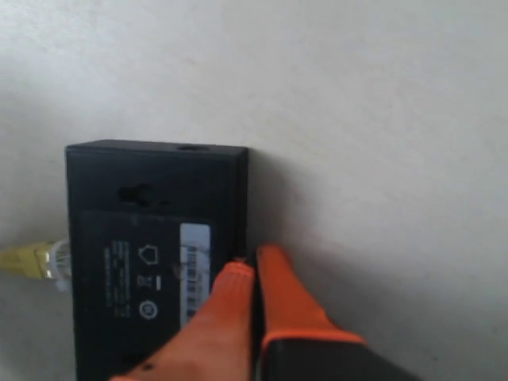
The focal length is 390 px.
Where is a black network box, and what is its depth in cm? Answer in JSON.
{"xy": [157, 209], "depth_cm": 11.0}
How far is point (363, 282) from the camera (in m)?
0.134
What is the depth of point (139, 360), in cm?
12.1
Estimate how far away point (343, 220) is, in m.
0.132
